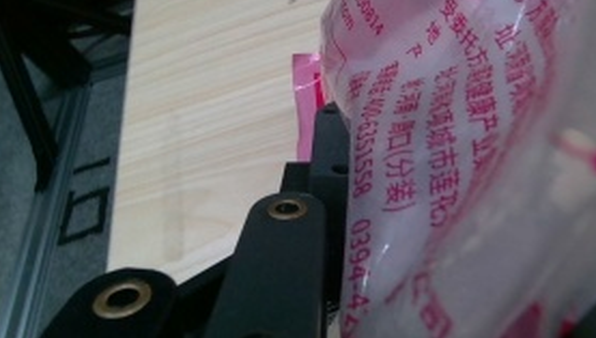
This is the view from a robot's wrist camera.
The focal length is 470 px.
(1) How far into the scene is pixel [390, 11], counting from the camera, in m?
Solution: Approximately 0.099 m.
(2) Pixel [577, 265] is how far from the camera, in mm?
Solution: Approximately 58 mm.
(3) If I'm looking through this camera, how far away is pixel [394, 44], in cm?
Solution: Approximately 9.7 cm.
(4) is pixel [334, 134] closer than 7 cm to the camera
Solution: Nope.
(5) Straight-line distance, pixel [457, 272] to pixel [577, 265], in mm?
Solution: Approximately 16 mm.
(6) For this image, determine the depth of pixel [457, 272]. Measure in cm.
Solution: Approximately 6.3 cm.
